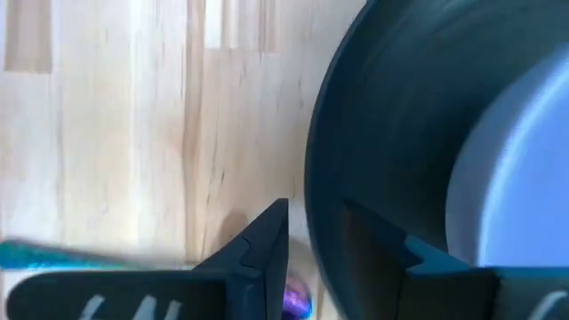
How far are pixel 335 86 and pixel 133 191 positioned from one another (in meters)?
0.134

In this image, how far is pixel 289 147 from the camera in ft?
0.535

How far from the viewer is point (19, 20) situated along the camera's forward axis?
0.171 m

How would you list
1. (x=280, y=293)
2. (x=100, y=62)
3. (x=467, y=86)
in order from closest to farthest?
(x=280, y=293)
(x=467, y=86)
(x=100, y=62)

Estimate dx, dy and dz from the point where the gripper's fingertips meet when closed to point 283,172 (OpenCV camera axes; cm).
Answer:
(-1.4, -1.1, 5.6)

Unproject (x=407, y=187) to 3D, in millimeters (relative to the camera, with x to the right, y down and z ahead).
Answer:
(63, 14, 155)

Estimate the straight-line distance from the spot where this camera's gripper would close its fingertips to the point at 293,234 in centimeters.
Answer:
6.3

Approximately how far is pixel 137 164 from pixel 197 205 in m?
0.044

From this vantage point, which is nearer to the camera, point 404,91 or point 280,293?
point 280,293

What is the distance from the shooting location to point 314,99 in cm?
15.9

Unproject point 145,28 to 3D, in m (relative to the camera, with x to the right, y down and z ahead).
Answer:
(-0.083, -0.076, 0.164)

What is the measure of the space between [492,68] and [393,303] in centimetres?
13.9

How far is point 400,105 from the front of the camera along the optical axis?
0.151 metres

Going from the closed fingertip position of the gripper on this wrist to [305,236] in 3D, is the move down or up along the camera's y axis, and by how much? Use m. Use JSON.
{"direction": "down", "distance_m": 0.026}

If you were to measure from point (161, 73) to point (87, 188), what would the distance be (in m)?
0.086

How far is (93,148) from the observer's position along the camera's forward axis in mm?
174

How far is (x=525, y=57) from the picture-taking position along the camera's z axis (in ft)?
0.472

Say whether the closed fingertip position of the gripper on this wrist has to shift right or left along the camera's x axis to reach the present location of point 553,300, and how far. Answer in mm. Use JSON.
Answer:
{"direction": "right", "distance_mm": 22}

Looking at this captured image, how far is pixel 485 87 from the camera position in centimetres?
14.7

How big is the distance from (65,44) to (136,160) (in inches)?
3.17

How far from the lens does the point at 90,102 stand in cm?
17.2

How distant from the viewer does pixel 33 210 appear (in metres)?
0.182

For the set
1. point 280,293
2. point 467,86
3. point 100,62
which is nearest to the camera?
point 280,293

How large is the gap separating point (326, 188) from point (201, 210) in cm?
7.6

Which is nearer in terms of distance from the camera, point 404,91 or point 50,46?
point 404,91

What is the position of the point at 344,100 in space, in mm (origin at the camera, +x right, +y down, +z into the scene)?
(29, -32, 151)
